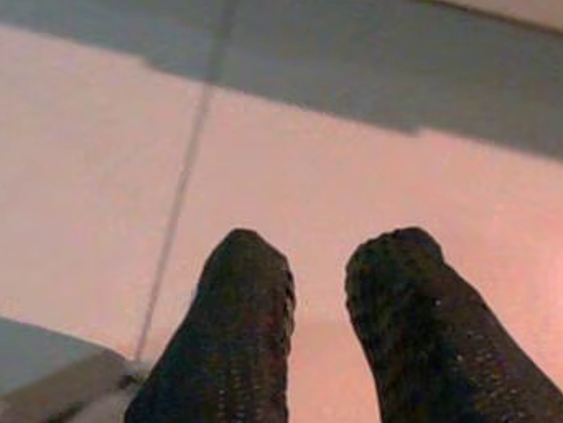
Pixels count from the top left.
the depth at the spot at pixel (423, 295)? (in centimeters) about 8.0 centimeters
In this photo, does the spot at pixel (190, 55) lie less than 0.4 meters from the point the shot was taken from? no
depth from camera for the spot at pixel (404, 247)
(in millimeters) about 93 millimeters
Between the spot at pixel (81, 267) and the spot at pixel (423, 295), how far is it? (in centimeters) about 57.3 centimeters
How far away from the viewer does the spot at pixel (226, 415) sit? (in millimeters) about 62 millimeters
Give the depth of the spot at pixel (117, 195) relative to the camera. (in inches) about 24.5 inches
